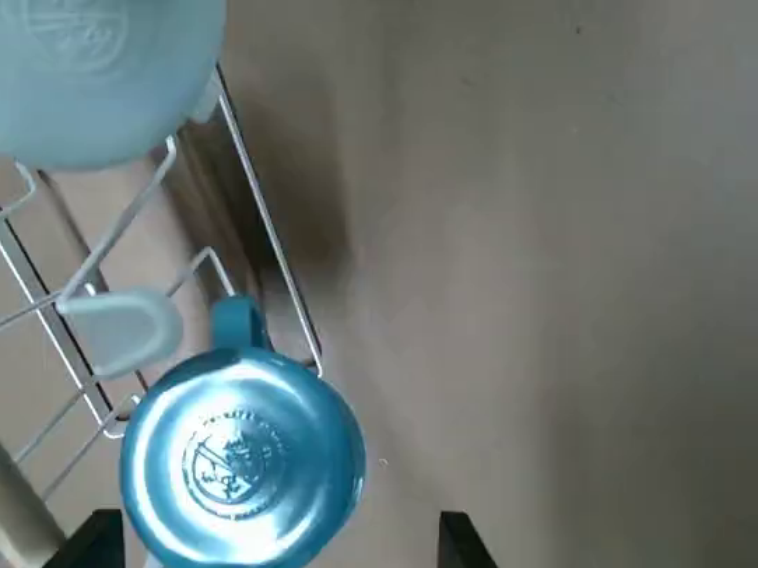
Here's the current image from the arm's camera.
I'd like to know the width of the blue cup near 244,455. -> 2.5 inches
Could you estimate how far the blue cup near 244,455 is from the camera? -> 5.8 inches
